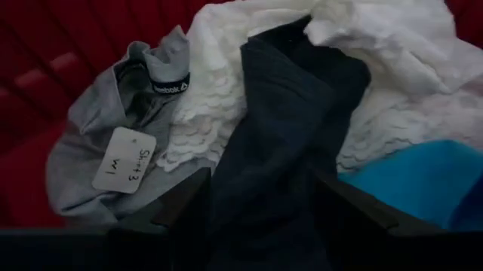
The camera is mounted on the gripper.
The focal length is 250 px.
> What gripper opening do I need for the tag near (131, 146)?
about 3.4 centimetres
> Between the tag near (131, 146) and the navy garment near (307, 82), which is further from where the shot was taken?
the tag
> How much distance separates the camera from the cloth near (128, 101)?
about 21.2 centimetres
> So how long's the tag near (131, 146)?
about 5.0 centimetres
